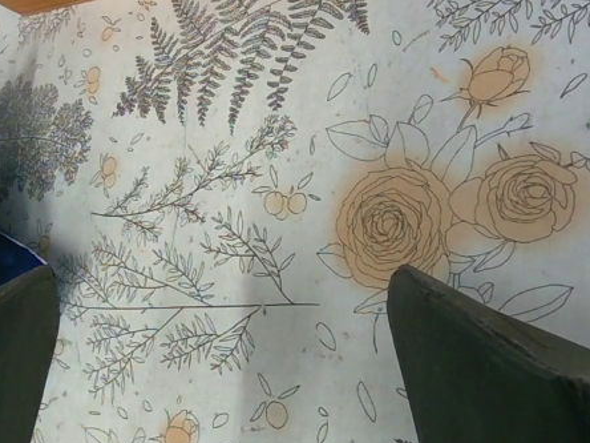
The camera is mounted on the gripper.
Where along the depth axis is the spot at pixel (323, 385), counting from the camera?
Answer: 19.7 centimeters.
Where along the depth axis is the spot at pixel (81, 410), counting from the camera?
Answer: 25.8 centimeters.
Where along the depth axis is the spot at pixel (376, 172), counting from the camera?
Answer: 20.1 centimeters.
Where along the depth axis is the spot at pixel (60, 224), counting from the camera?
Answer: 29.4 centimeters.
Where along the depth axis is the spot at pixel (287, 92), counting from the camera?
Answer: 22.8 centimeters.
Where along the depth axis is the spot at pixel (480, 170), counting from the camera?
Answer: 18.3 centimeters.
